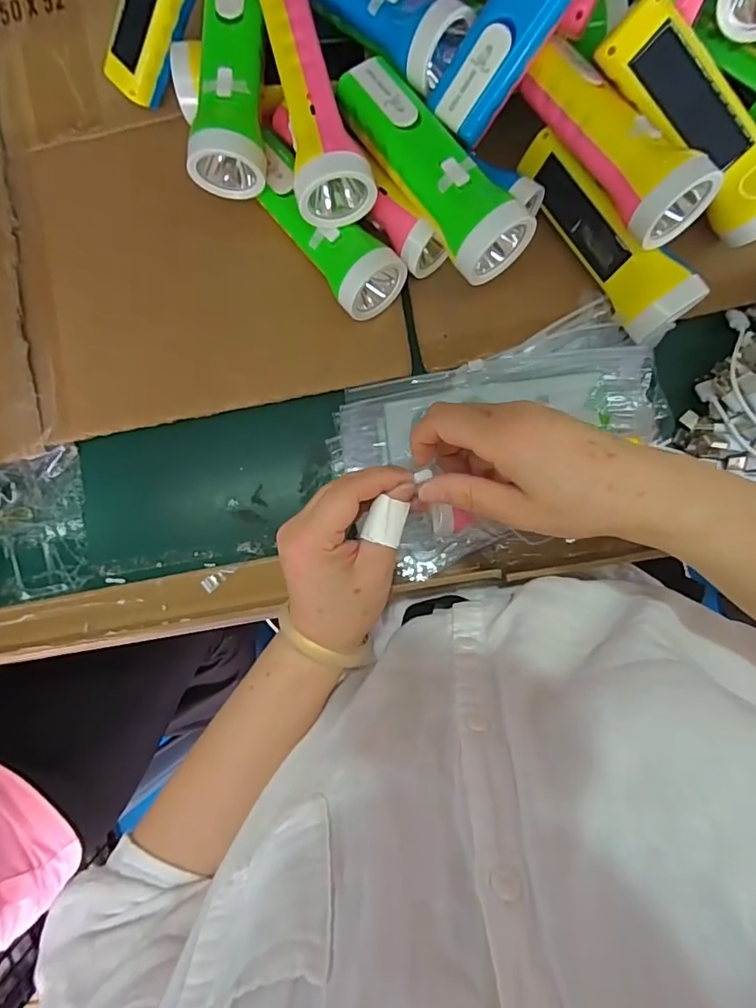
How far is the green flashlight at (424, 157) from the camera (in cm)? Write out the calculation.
Endpoints: (341, 76), (516, 261)
Actual size ≈ 16.6 cm
Apparent size = √((516 - 341)² + (261 - 76)²) = 255 px
Focal length ≈ 520 px
Depth = focal length · actual size / apparent size = 520 · 16.6 / 255 = 33.9 cm
